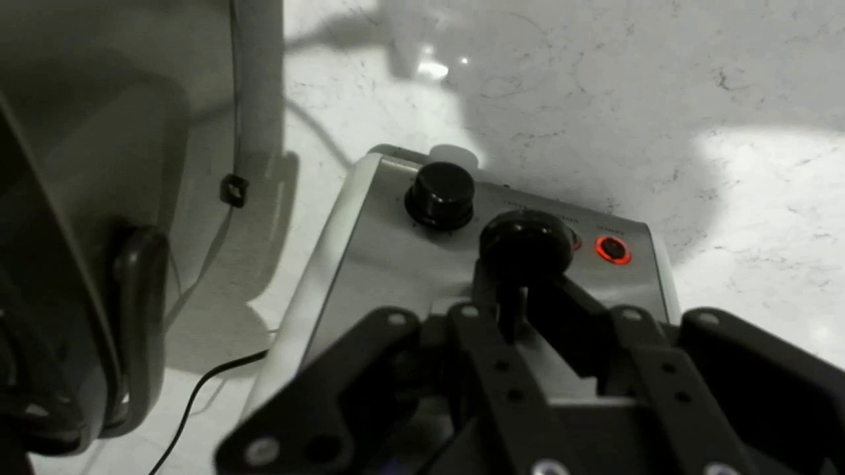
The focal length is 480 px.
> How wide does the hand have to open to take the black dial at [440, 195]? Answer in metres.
0.028 metres
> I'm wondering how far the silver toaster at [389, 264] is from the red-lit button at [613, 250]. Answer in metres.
0.099 metres
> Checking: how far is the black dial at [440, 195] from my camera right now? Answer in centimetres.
19.2 centimetres
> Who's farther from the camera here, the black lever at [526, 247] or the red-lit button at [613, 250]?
the red-lit button
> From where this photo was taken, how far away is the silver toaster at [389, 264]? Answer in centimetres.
18.5 centimetres
